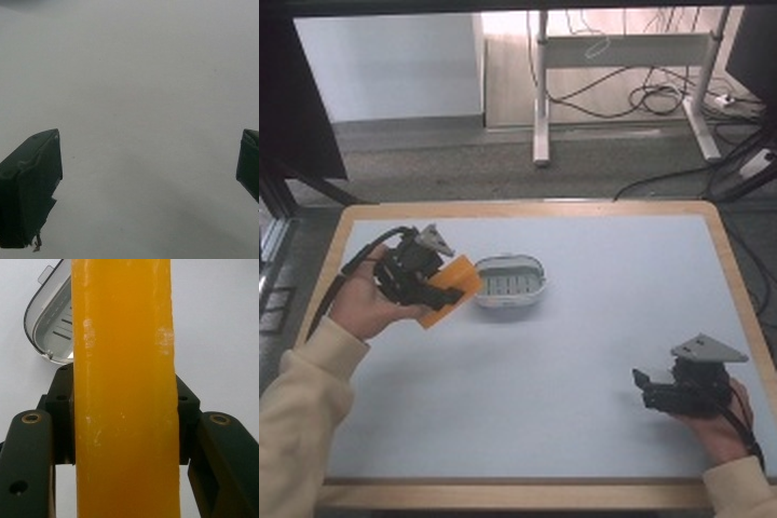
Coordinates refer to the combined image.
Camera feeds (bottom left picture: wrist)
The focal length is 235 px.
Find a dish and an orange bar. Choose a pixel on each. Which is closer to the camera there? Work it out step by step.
Dish: pixel (49, 324), depth ≈ 24.3 cm
Orange bar: pixel (125, 383), depth ≈ 7.5 cm
Comparison: 7.5 < 24.3
Closer: orange bar
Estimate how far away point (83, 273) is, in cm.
7.7
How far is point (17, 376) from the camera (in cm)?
26.7
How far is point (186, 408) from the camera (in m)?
0.08
